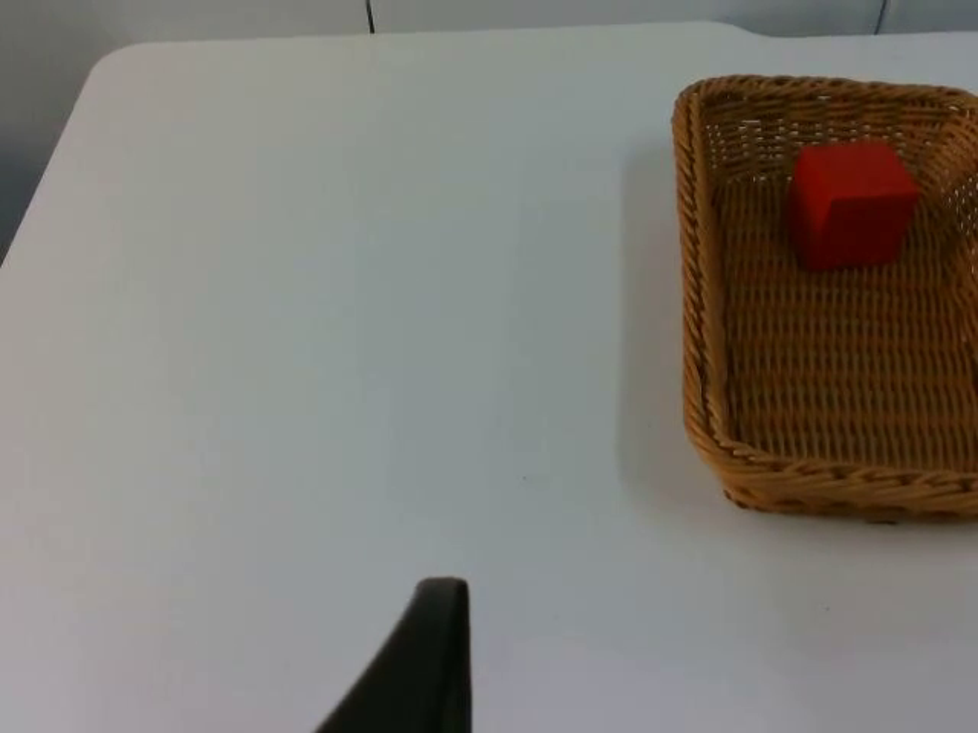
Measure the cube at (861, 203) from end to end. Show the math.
Physical size ≈ 6.8 cm
Endpoints: (788, 209), (916, 200)
Apparent size = √((916 - 788)² + (209 - 200)²) = 128 px
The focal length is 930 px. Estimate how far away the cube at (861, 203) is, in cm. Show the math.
Distance = focal length × physical size / apparent size = 930 × 6.8 / 128 = 49.4 cm
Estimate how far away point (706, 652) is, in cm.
40.9
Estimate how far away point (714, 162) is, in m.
0.58
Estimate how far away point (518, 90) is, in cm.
68.7
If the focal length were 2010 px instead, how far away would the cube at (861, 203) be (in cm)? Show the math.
Distance = focal length × physical size / apparent size = 2010 × 6.8 / 128 = 106.8 cm
